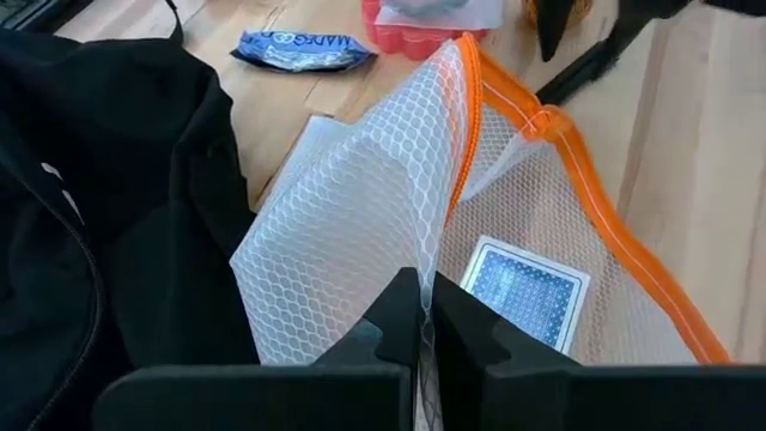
Query: How long is the blue packet in reality? Give it in inches. Return JSON.
Result: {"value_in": 5.3}
Query: What is the distance between the camera and the blue card? Give it in inches. Return JSON.
Result: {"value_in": 9.4}
Query: how far the blue card at <530, 287> from the blue packet at <285, 52>
Give it in inches. Return JSON.
Result: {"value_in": 11.5}
